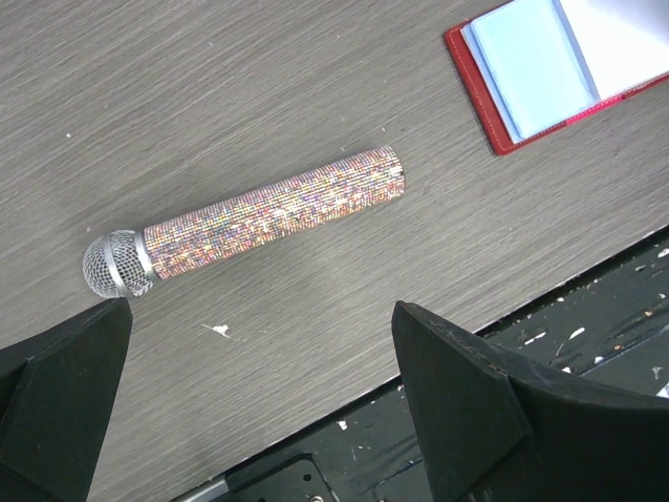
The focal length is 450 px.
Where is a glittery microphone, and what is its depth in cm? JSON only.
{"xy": [130, 259], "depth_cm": 30.2}
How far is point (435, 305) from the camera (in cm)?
35.2
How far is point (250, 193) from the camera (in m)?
0.318
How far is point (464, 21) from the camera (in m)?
0.343
